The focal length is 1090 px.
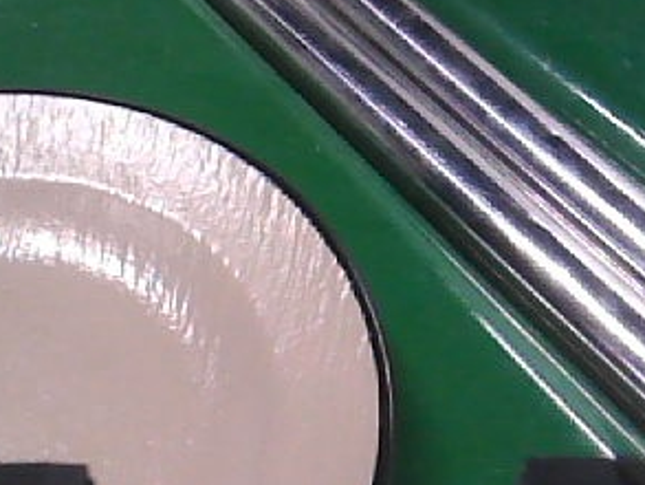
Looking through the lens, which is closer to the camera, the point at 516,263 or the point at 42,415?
the point at 42,415

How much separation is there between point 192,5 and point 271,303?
7.46 inches

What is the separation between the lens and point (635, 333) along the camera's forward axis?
1.212 feet

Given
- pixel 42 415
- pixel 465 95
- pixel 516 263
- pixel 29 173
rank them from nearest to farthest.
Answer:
pixel 42 415 < pixel 29 173 < pixel 516 263 < pixel 465 95

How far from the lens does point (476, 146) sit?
41.9cm

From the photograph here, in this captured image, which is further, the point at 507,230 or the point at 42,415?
the point at 507,230

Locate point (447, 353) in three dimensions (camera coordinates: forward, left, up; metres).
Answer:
(0.349, -0.040, -0.036)

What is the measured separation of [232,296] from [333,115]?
0.138 metres

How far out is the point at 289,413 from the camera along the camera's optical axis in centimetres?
28.7

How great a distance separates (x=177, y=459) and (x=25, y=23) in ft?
0.727

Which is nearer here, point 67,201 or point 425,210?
point 67,201

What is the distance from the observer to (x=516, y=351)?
1.165 feet

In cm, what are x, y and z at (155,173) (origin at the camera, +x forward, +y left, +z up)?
(33.6, 5.2, 2.2)

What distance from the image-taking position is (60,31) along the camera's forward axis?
1.426 feet

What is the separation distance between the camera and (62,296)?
0.322m

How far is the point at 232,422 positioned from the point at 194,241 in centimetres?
6.0

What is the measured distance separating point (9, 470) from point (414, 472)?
8.95 inches

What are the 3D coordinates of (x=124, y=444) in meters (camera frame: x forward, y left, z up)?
(0.295, 0.054, -0.055)

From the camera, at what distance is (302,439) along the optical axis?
281 mm

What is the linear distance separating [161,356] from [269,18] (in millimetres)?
197

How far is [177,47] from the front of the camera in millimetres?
435

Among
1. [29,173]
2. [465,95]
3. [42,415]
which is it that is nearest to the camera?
[42,415]

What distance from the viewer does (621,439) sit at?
346 mm
